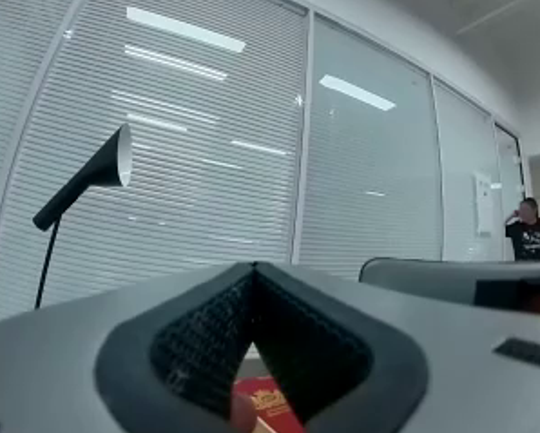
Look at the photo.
Please tell me whether point column 502, row 60 or point column 365, row 102 is farther from the camera.
Point column 502, row 60, I'd say.

What's the as-the-crow-flies distance from point column 247, row 40 to point column 98, row 48?
I'd say 0.610 m.

Answer this for the image: point column 499, row 57 closer to the camera than point column 98, row 48? (Y/N)
N

What's the distance from my viewpoint to point column 205, row 162?
That's 0.939 m.

How far is point column 499, row 57 located from point column 365, row 102?
I get 2.699 m.

How far is point column 247, row 40 from me, looking through this camera?
I'd estimate 0.993 m.

distance from camera to point column 189, row 134?
About 0.910 m.

